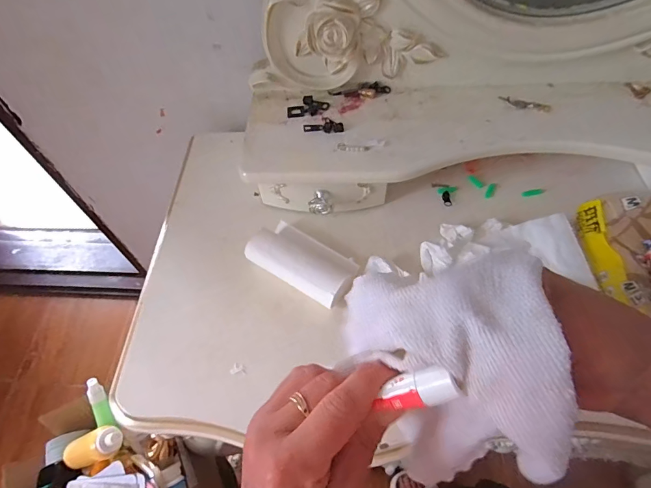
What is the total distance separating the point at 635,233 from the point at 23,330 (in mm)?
1737

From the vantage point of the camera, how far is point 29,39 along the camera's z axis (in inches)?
23.25

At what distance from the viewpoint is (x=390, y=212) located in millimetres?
542

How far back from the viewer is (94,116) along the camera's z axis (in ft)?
2.32

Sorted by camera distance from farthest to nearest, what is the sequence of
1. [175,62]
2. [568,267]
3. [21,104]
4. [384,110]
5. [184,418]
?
[21,104], [175,62], [384,110], [568,267], [184,418]

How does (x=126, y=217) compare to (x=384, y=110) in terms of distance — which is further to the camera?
(x=126, y=217)

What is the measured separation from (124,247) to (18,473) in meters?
0.55

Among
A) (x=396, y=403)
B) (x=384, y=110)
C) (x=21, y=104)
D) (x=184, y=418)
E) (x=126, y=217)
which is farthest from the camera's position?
(x=126, y=217)

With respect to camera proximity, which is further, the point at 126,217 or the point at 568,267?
the point at 126,217

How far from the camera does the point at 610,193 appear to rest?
46.3cm

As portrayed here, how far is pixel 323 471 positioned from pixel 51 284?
1603mm

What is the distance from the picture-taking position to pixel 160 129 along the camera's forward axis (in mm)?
704

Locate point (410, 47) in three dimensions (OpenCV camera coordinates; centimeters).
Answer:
(10.5, -24.2, 47.6)

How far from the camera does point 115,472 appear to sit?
0.57 meters

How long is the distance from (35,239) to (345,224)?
1.54m

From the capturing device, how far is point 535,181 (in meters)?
0.54

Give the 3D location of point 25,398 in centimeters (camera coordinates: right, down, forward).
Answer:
(-97.8, 50.4, 123.6)

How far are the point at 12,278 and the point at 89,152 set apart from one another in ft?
3.29

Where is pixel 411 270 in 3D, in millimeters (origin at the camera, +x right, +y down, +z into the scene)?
(104, 32, 471)

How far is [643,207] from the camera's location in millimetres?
440

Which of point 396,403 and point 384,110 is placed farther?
point 384,110

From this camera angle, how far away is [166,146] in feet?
2.40

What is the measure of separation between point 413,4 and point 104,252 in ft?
4.55
